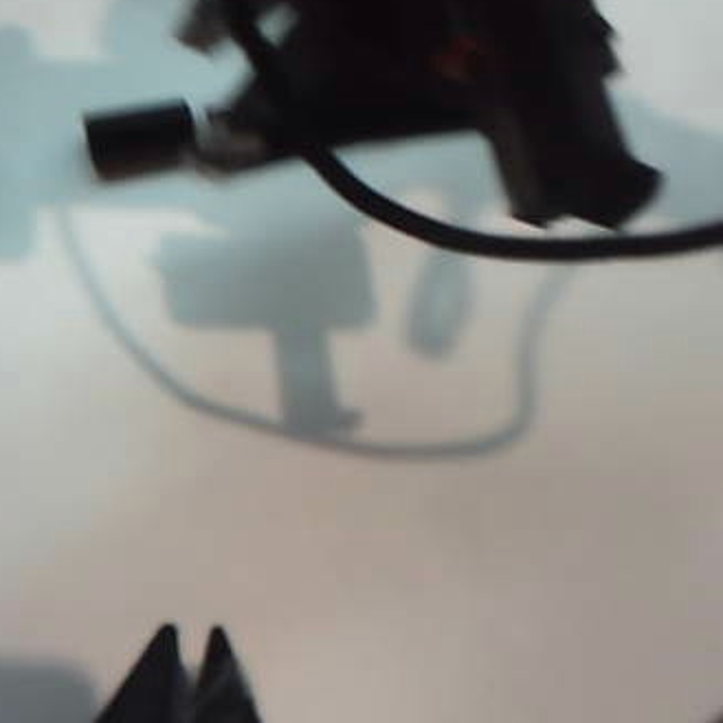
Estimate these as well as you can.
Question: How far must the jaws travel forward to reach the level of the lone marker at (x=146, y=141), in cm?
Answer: about 21.1 cm

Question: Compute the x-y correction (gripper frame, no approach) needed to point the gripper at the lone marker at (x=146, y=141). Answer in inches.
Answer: left 1.3 in; down 1.2 in

